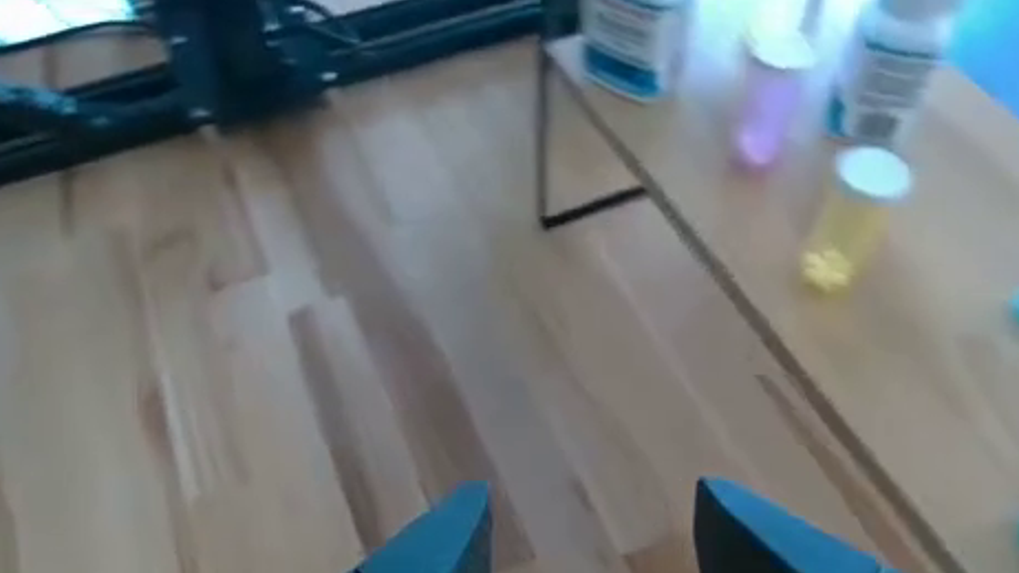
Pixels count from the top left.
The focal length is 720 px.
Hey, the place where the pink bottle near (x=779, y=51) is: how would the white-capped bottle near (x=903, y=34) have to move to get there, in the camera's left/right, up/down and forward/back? 5.8 cm to the left; 1.3 cm down; 1.1 cm back.
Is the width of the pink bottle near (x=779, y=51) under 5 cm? Yep.
